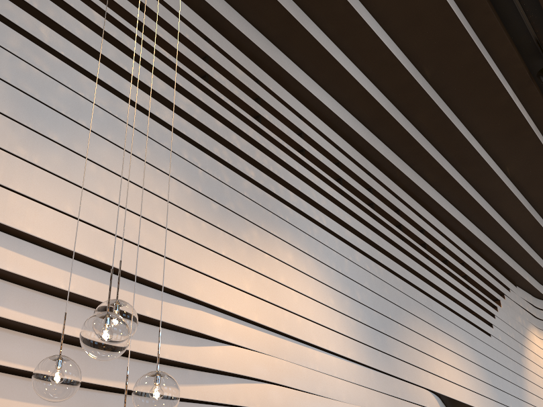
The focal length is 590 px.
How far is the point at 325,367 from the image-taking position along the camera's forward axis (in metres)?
4.22

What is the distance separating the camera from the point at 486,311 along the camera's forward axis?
7.78 metres

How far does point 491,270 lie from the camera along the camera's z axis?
850cm

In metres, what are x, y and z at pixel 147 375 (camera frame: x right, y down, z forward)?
(-0.43, 0.60, 2.03)

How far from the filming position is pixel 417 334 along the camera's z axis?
565 cm

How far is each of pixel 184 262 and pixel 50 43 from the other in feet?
4.45

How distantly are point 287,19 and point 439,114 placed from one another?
217cm

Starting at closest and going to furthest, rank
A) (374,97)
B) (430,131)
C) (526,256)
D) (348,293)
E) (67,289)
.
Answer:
1. (67,289)
2. (348,293)
3. (374,97)
4. (430,131)
5. (526,256)

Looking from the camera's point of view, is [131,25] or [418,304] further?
[418,304]

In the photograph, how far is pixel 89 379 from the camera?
9.45ft

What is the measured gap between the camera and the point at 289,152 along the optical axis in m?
4.95

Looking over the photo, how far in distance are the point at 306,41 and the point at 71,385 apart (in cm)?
382

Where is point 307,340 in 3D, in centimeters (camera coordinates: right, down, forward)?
(25, 97, 412)

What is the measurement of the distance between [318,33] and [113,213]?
2828 millimetres

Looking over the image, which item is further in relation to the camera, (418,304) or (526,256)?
(526,256)

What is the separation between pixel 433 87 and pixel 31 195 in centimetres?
456

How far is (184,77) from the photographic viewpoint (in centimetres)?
418

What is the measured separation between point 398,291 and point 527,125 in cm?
263

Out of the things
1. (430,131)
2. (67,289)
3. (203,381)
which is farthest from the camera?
(430,131)

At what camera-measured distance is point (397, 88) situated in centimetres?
592

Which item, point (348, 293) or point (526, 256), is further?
point (526, 256)

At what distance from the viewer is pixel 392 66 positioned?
5.67 m

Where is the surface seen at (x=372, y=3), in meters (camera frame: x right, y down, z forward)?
(0.87, -1.70, 5.28)
